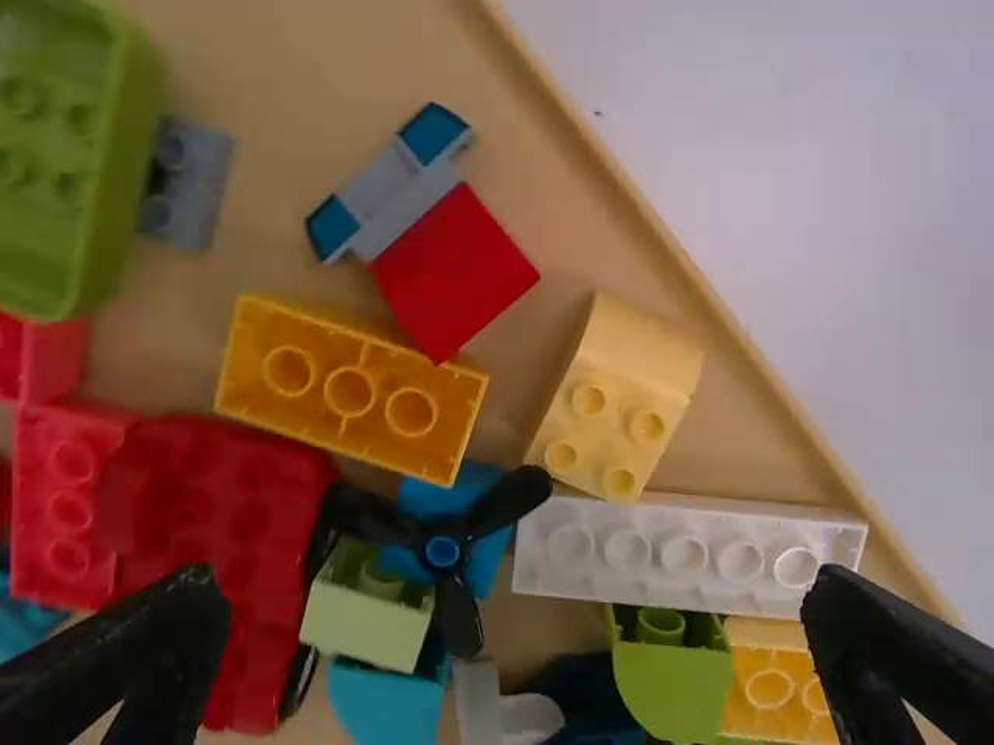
The black three-bladed propeller: nearer than 12 centimeters to the end effector's fingertips? Answer in JSON.
=> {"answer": true}
For alignment with the flat-faced red block located at (454,272), is a rightward move of the end effector required? Answer in JSON.
=> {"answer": false}
Up or down relative to the camera picture to get the arm pointing at the light green hollow block located at (58,169)? Answer in JSON.
=> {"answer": "up"}
how far do I still have to push forward to be even with the long white brick located at (693,548)
[centimeters] Answer in JSON.
=> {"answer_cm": 6.2}
I'm aiming for the orange-yellow studded brick located at (348,390): left or right from here? Answer in JSON.
=> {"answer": "left"}
left or right to line up w/ the light green hollow block located at (58,169)? Answer in JSON.
=> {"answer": "left"}
